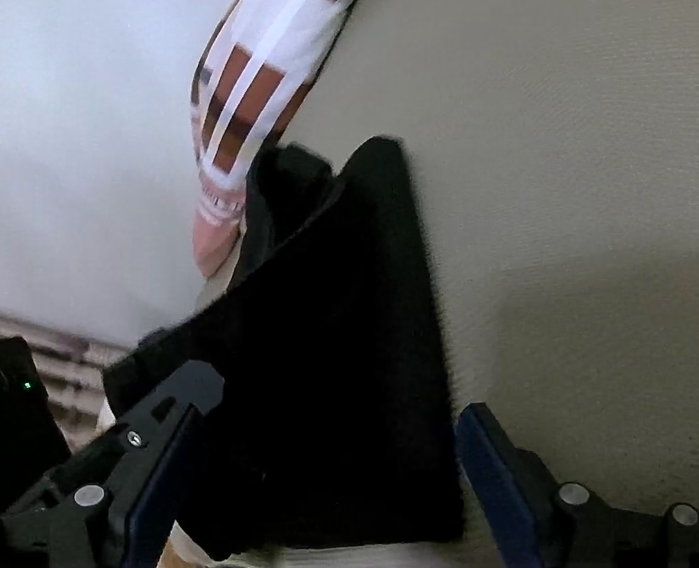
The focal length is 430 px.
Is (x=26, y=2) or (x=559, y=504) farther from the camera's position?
(x=26, y=2)

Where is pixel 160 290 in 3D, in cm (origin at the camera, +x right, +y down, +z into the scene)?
(-52.5, 1.5, 110.9)

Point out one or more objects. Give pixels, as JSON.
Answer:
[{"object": "pants", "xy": [345, 367]}]

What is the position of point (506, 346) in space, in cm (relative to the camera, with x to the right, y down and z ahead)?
(5.3, 2.1, 13.7)

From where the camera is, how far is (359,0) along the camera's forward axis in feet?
1.37

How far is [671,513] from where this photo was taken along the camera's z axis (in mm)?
61

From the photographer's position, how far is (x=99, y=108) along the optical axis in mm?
675

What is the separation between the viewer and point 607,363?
100 mm

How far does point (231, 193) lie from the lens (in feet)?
1.92

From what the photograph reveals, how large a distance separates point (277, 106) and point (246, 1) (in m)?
0.18

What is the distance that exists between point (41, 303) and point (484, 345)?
141.8cm

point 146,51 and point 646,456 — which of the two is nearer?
point 646,456

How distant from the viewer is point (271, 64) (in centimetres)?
46.5

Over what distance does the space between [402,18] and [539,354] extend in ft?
0.92

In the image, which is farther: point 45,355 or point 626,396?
point 45,355

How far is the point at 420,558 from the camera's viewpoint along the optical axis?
0.441 feet

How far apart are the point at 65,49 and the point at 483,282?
0.82 metres

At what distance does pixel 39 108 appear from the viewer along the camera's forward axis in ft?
2.11
